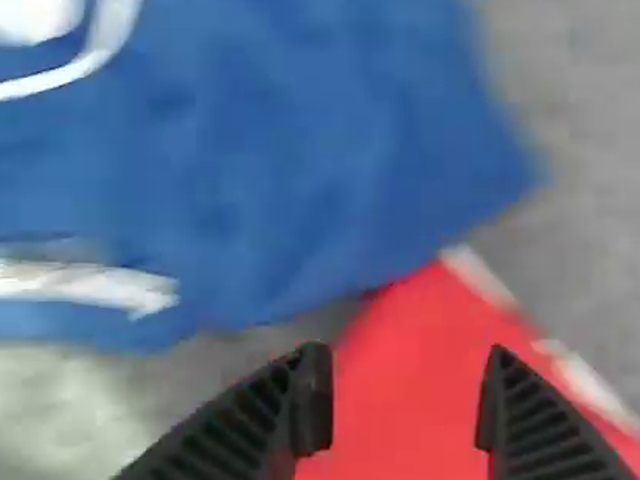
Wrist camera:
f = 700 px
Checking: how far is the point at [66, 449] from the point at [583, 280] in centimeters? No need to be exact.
23 centimeters
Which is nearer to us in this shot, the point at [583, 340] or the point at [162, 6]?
the point at [162, 6]
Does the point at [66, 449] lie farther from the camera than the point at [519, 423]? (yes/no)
yes
